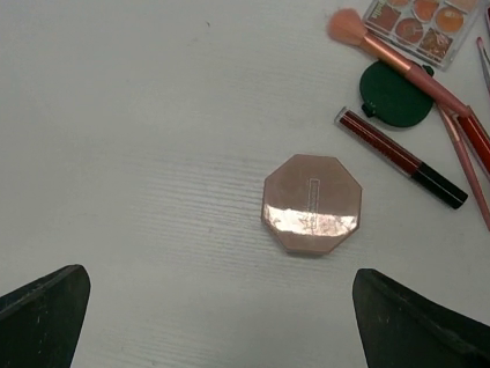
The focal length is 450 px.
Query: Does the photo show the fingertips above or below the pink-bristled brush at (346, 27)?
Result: below
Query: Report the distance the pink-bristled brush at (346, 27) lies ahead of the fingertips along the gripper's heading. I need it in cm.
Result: roughly 22.8 centimetres
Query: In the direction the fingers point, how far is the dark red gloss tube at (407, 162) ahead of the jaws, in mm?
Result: roughly 145 millimetres
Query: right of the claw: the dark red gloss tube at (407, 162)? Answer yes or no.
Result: yes
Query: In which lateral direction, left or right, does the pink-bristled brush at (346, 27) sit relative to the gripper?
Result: right
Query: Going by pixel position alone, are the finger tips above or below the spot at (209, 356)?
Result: above
